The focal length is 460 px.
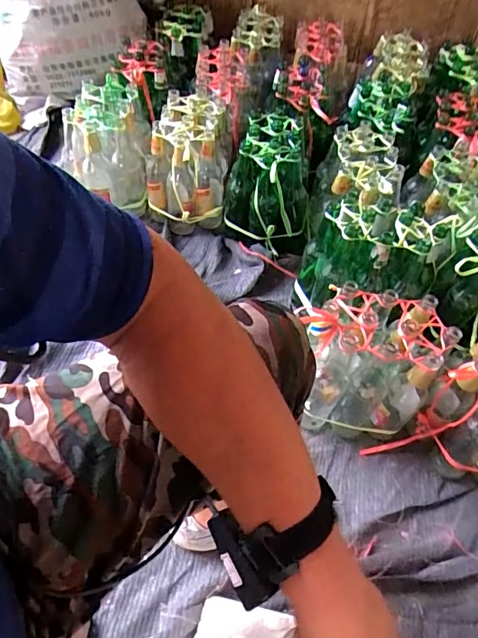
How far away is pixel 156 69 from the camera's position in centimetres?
124.1

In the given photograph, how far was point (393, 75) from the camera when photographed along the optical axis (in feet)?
4.289

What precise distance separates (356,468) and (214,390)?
0.675 meters

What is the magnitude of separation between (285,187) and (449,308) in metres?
0.458

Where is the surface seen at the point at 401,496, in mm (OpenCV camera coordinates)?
(307, 335, 870)

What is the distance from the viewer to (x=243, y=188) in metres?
1.128

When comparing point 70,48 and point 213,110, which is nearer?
point 213,110

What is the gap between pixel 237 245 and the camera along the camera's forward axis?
1.157 metres

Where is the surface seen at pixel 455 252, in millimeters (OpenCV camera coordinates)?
(453, -139, 964)

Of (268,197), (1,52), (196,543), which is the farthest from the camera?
(1,52)

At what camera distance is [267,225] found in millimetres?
1102

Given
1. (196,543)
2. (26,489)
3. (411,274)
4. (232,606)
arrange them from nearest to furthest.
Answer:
1. (26,489)
2. (232,606)
3. (196,543)
4. (411,274)

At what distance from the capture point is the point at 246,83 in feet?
3.915

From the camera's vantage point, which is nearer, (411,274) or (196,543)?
(196,543)

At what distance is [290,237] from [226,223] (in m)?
0.169

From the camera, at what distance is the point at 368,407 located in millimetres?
857

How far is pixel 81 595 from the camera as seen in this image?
435mm

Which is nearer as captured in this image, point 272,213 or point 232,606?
point 232,606

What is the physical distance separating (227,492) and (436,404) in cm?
64.8

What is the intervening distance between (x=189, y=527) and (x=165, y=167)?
2.636 ft

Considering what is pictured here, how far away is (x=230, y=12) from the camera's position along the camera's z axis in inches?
53.34

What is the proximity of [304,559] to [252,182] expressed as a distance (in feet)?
3.114

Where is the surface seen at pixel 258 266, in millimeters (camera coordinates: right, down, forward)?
(48, -128, 1120)
